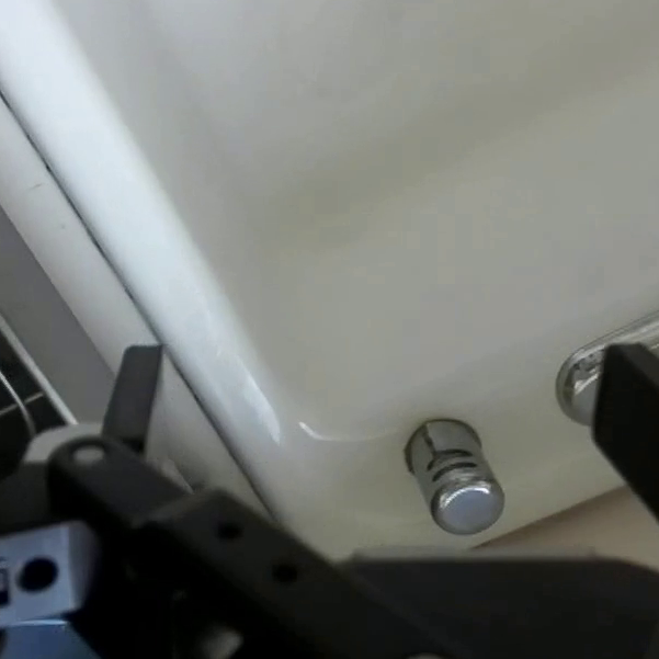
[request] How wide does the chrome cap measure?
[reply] 40 millimeters
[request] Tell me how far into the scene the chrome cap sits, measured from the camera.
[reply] 431 millimeters
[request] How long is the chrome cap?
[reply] 66 millimeters
